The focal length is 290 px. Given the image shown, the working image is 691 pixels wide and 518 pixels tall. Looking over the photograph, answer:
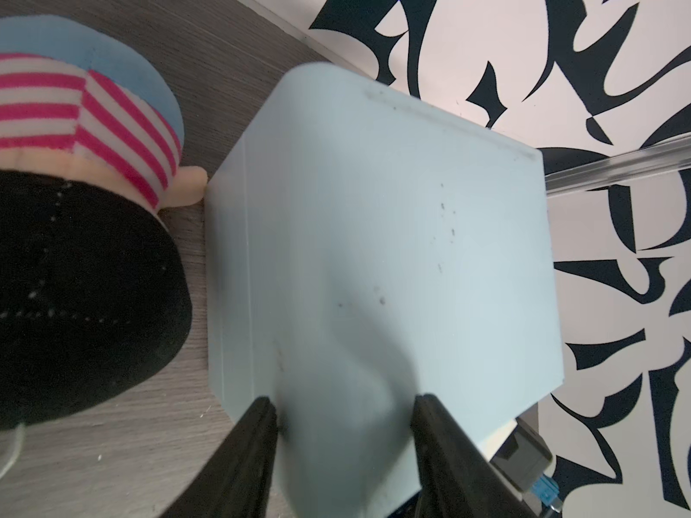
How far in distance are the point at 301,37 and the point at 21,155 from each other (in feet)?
0.843

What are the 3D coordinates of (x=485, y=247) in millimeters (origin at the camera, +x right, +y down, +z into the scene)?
(64, -5, 134)

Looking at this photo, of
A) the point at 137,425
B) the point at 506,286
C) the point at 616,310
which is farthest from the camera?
the point at 616,310

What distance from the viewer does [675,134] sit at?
44.6cm

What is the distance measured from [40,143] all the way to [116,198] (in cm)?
3.3

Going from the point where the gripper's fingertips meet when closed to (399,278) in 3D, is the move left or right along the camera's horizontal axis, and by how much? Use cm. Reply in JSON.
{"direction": "right", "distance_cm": 2.0}

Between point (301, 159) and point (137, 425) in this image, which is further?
point (137, 425)

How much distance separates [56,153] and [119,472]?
175mm

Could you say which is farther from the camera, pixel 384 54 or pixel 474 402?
pixel 384 54

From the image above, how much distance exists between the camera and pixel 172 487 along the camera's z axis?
0.632 feet

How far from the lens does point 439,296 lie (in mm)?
110

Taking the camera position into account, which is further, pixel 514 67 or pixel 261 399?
pixel 514 67

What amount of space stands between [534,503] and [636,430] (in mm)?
352

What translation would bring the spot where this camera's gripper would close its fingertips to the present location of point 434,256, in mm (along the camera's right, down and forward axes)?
(36, -49, 13)

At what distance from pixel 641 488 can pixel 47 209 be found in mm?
749

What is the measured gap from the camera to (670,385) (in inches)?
17.80

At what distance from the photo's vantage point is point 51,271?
9.4cm

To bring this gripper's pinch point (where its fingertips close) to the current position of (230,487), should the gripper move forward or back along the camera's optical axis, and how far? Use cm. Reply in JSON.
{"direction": "back", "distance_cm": 3.3}

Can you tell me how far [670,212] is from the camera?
1.555 feet

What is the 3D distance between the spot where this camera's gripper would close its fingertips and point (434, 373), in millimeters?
36

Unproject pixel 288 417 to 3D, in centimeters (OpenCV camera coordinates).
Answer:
(-1.7, 4.5, 8.9)

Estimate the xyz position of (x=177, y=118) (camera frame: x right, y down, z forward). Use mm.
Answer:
(-93, -73, 155)

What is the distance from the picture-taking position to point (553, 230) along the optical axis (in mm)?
605

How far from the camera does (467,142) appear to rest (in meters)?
0.131

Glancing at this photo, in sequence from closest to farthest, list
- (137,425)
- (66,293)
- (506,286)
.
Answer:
(66,293) < (506,286) < (137,425)

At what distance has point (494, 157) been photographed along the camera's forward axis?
146 millimetres

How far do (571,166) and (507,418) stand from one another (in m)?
0.590
